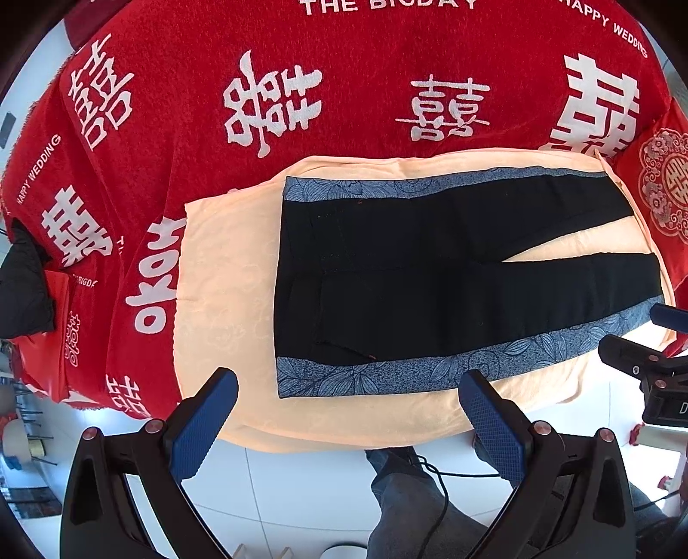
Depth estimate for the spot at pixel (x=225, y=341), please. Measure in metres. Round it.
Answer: It's 0.40 metres away.
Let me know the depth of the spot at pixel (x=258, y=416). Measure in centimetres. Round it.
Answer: Maybe 37 centimetres.
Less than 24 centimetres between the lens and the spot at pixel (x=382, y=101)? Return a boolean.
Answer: false
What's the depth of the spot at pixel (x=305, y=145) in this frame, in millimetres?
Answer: The camera is 446 millimetres from the spot at pixel (x=305, y=145).
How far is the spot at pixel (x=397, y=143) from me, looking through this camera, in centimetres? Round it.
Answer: About 46 centimetres.
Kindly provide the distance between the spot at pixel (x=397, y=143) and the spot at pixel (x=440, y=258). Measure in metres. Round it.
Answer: approx 0.25 metres
